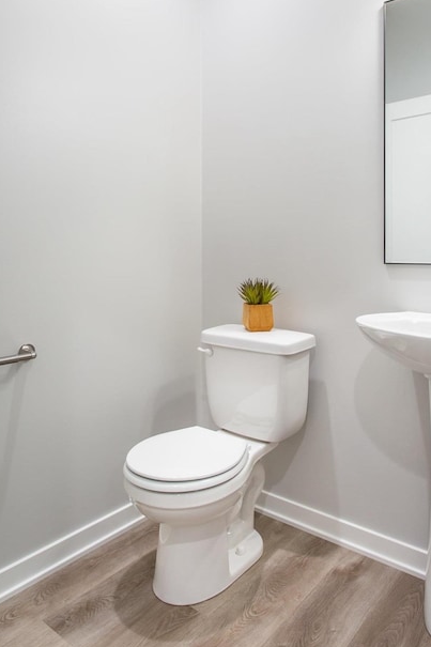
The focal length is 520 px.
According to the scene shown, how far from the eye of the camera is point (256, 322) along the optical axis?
2074 mm

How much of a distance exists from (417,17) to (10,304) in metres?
1.67

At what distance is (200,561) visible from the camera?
1779 mm

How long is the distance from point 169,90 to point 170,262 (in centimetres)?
76

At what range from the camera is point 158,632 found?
167cm

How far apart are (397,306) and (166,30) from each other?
150cm

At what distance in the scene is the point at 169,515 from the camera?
1627 millimetres

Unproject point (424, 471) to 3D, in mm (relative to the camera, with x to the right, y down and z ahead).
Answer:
(709, 490, 1872)

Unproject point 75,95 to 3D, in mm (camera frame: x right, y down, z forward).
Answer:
(-508, -824, 1802)

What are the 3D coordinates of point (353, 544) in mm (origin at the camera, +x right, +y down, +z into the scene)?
(513, 807, 2088)

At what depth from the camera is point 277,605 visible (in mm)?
1778

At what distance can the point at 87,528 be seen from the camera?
2.06 metres

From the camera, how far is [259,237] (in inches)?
87.4

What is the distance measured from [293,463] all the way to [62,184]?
1425 mm

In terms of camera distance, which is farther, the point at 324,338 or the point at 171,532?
the point at 324,338

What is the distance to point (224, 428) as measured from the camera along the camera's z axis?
6.92 ft

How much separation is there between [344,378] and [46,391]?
1089mm

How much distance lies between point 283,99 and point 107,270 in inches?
39.3

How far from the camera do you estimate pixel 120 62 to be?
1.95m

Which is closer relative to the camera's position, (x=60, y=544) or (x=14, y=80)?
(x=14, y=80)
